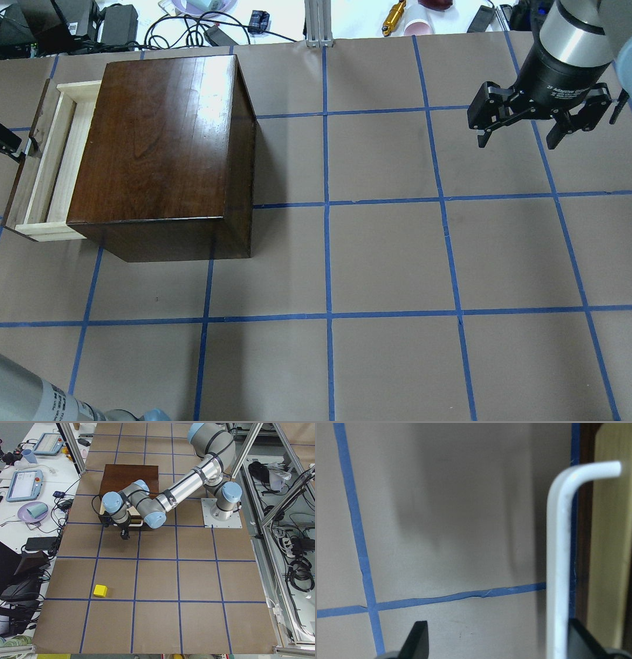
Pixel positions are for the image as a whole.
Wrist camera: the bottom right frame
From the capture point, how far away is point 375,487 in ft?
0.815

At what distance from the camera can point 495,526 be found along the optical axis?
0.912 feet

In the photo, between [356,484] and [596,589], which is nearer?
[596,589]

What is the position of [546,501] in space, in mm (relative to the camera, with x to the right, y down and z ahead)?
(82, -45, 280)

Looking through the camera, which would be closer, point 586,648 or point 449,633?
point 586,648

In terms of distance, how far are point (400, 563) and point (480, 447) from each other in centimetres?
15.2

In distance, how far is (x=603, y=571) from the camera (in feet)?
0.560

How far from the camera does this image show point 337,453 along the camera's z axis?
0.236 m

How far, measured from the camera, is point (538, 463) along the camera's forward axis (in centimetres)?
26.9

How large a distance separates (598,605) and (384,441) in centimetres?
23.8

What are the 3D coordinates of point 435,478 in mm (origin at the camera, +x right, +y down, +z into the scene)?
(-41, -66, 256)

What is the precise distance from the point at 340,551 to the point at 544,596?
24.2 cm

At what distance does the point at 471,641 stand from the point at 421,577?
0.347 ft

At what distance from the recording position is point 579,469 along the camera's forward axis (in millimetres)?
155

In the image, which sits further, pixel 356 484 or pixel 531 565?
pixel 531 565

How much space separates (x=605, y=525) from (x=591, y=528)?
0.033 m

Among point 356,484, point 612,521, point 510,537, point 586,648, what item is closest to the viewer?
point 586,648

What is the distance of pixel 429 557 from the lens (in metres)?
0.274

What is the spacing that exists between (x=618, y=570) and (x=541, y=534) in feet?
0.442

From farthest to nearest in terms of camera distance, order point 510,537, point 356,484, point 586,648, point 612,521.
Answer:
1. point 510,537
2. point 356,484
3. point 612,521
4. point 586,648

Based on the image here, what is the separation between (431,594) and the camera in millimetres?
285

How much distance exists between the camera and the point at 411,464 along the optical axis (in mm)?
249

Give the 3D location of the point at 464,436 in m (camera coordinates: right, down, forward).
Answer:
(-0.010, -0.107, 0.250)
